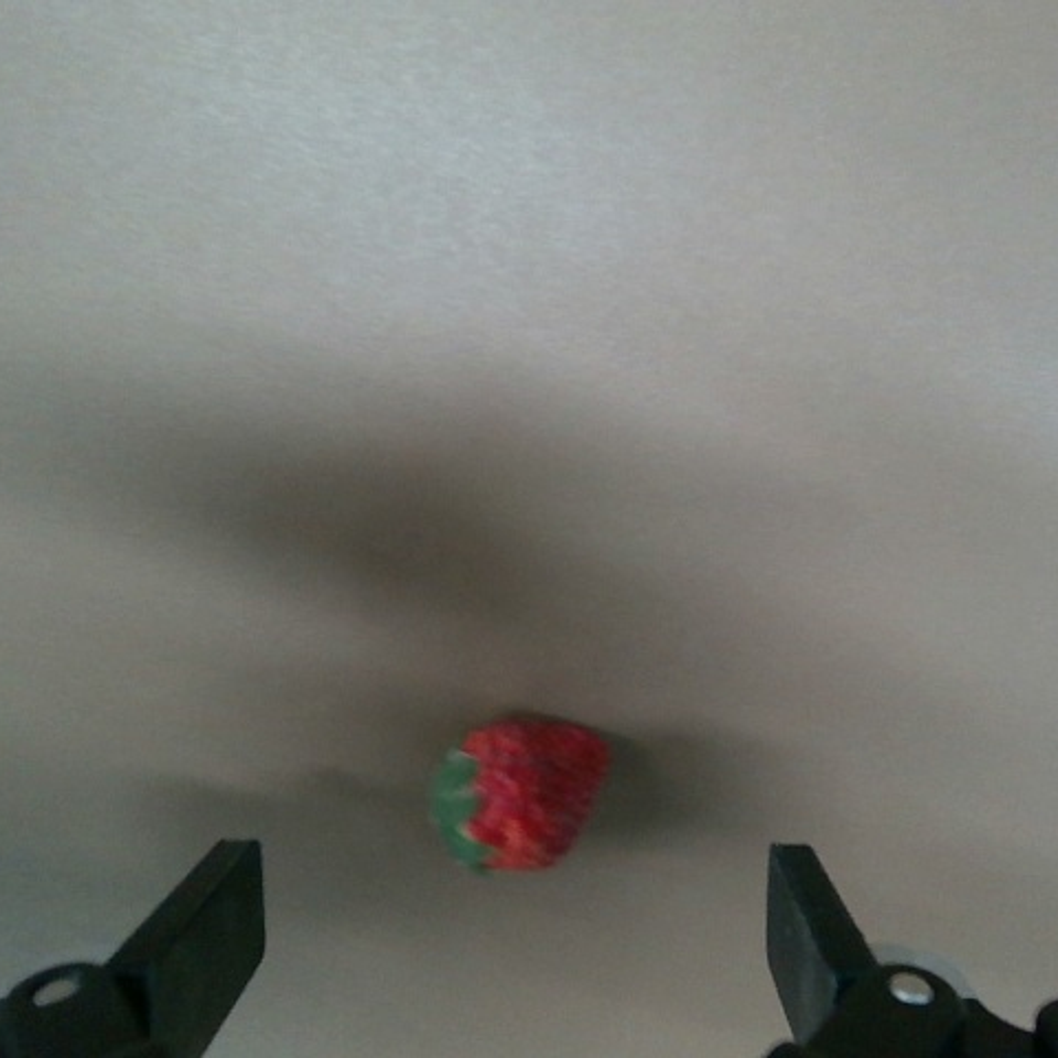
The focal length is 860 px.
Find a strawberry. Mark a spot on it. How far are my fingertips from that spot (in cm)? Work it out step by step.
Where the fingertips would meet: pixel (517, 861), depth ≈ 16.4 cm
Strawberry: pixel (512, 792), depth ≈ 16.7 cm
Ahead = object depth - fingertip depth = 16.7 - 16.4 = 0.3 cm
Right of the fingertips ≈ -0.1 cm
Down from the fingertips ≈ -1.3 cm
Straight-line distance = √(ahead² + right² + down²) = √(0.3² + (-0.1)² + (-1.3)²) = 1.3 cm
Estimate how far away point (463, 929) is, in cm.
19.8
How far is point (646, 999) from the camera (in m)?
0.21
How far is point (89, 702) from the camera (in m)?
0.17
